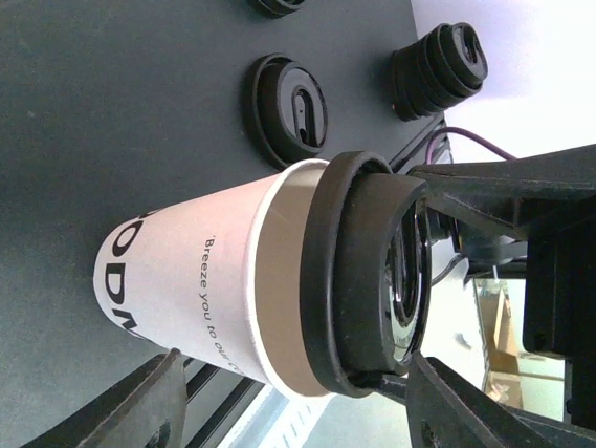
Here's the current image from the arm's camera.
Operator: Which is the more faraway one, the cup seen at [204, 289] or the loose lid seen at [291, 108]? Format: JSON
Robot: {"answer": "loose lid"}
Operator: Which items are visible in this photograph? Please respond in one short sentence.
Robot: A white paper cup, several black lids, a dark table surface and a black gripper are visible.
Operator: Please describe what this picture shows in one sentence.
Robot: A black robotic gripper holds a black lid at the rim of a white paper cup lying in view above a dark surface, with further black lids nearby.
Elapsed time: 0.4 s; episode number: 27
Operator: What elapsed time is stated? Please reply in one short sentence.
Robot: The stated elapsed time is 0.4 s.
Operator: Camera-to-black lid seen at [361, 275] range, in centimetres? Format: JSON
Robot: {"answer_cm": 11.6}
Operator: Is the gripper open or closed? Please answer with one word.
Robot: Open
Operator: Which one is closer up, the point at [17, 201] or the point at [396, 225]? Format: JSON
Robot: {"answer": "point at [396, 225]"}
Operator: Give me the depth of the desk seen at [85, 106]. Measure in centimetres. Format: JSON
Robot: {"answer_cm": 19.3}
